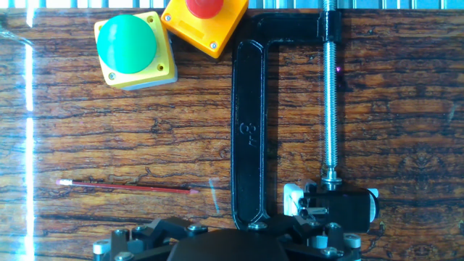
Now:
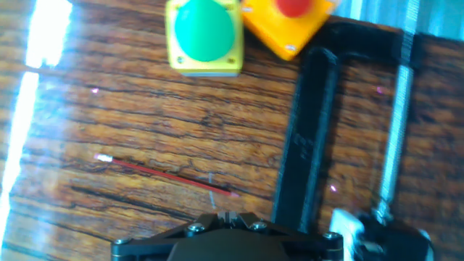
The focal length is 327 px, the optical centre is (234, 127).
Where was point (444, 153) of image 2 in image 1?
[381, 114]
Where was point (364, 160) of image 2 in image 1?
[308, 135]
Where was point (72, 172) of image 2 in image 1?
[39, 201]
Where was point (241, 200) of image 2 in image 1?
[201, 195]
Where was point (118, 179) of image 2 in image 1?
[83, 199]
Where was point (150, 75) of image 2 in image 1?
[94, 96]
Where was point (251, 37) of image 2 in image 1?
[183, 42]
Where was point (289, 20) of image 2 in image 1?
[208, 21]
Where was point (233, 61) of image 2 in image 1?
[162, 67]
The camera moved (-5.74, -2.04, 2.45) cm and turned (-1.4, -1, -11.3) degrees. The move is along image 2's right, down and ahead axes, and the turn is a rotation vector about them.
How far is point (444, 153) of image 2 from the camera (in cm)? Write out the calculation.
Same point in image 1: (381, 114)
Lens distortion: small
Without the rotation = (381, 114) rotated by (1.4, 1, 11.3) degrees = (388, 136)
Disparity in x = 388 - 444 = -56 px
Pixels from centre = 388 - 234 = 154 px
Depth = (focal length · move right - pixels from centre · move ahead) / disparity = (327 · (-5.74) - 154 · 2.45) / (-56) = (-1876.98 - 377.3) / (-56) = -2254.28 / (-56) = 40.3 cm
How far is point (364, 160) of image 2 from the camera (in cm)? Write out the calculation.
Same point in image 1: (308, 135)
Lens distortion: small
Without the rotation = (308, 135) rotated by (1.4, 1, 11.3) degrees = (312, 142)
Disparity in x = 312 - 364 = -52 px
Pixels from centre = 312 - 234 = 78 px
Depth = (focal length · move right - pixels from centre · move ahead) / disparity = (327 · (-5.74) - 78 · 2.45) / (-52) = (-1876.98 - 191.1) / (-52) = -2068.08 / (-52) = 39.8 cm
